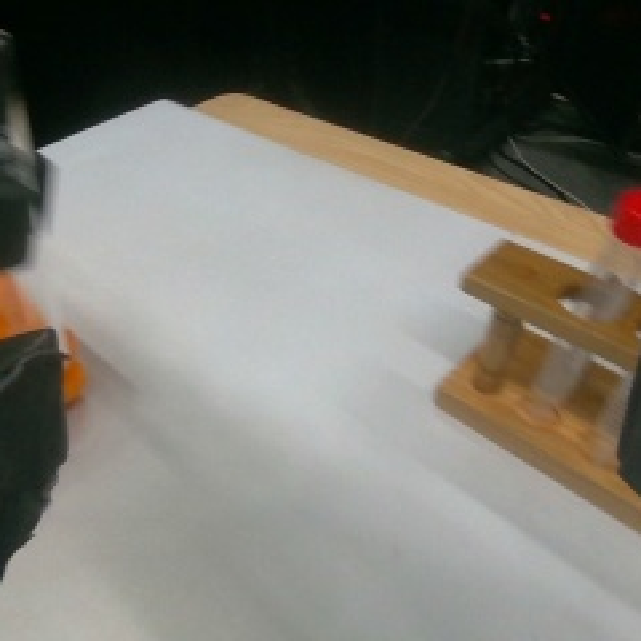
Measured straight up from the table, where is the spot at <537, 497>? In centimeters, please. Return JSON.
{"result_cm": 0.0}
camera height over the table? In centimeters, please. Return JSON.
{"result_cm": 23.3}
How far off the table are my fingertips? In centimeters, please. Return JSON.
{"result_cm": 15.3}
